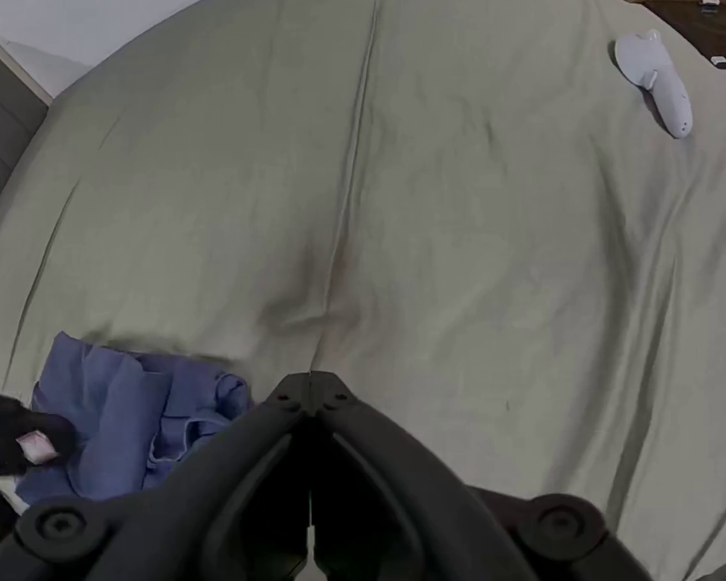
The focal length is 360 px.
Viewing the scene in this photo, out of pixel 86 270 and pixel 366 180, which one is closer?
pixel 366 180

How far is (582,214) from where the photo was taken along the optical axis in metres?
0.240

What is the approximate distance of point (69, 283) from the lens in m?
0.364

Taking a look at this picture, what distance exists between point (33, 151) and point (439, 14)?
1.053 m

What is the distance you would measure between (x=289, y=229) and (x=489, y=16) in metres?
0.366

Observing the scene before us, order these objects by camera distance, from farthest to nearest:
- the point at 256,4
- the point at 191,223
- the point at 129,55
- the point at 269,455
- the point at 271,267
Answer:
1. the point at 129,55
2. the point at 256,4
3. the point at 191,223
4. the point at 271,267
5. the point at 269,455

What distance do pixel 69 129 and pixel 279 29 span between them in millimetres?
589

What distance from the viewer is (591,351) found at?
0.208m

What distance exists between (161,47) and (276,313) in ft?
2.474

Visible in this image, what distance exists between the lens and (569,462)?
7.41 inches

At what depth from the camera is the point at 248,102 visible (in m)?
0.393

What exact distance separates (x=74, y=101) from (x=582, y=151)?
1.147 m

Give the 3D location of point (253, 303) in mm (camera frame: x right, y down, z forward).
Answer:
(-88, 12, 284)

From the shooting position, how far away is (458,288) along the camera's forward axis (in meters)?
0.248

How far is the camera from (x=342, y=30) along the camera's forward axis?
0.407 m

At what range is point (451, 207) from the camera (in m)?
0.271

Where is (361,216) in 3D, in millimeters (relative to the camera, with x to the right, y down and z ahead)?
(-1, -60, 289)

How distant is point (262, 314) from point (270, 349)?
3.1 cm

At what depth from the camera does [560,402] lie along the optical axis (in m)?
0.203

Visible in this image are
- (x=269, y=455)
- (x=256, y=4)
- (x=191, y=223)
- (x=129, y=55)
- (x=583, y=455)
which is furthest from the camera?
(x=129, y=55)

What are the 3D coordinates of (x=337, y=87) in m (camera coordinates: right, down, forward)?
(-0.023, -0.225, 0.358)

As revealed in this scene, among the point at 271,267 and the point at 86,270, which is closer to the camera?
the point at 271,267
